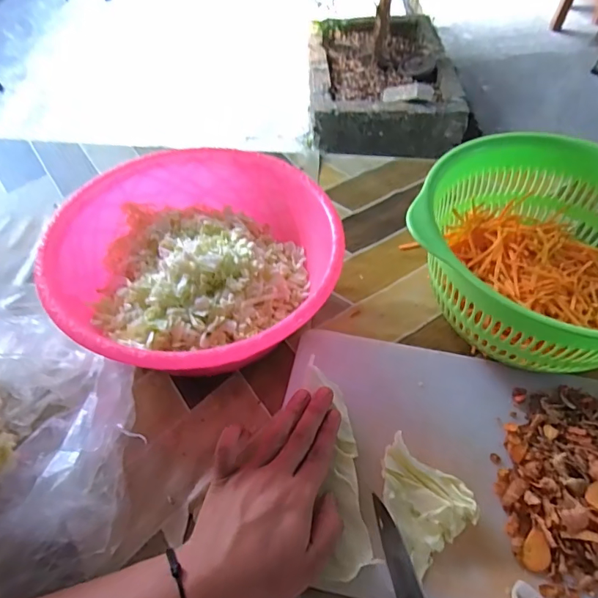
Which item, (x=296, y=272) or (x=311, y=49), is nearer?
(x=296, y=272)

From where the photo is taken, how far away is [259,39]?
6.909 ft

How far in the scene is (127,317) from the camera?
370 mm

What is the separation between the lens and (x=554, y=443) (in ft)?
1.149

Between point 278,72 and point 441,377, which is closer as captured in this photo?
point 441,377

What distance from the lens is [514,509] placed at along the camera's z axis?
327 millimetres

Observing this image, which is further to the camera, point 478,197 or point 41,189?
point 41,189

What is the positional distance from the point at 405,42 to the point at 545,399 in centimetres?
252.2

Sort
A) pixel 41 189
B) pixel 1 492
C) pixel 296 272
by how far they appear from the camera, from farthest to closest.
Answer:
pixel 41 189, pixel 296 272, pixel 1 492

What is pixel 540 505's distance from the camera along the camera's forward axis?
325 mm

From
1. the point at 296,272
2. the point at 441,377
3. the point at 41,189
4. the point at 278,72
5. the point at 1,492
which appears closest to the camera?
the point at 1,492

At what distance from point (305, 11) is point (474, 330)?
2.215 meters

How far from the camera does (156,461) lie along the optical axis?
13.95 inches

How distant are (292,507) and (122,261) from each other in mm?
271

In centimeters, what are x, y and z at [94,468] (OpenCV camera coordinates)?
(-14.4, 11.9, 32.5)

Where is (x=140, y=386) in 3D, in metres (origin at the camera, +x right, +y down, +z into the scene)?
(-0.135, 0.074, 0.392)

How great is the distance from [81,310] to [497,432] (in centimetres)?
34.5

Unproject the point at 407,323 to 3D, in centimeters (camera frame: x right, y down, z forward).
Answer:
(10.4, 2.4, 44.5)

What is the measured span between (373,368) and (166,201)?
26.6 cm

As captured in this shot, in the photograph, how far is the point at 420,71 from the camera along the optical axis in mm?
2151

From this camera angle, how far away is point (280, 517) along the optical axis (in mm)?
285

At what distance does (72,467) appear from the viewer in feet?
1.022

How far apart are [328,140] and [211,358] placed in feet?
6.134
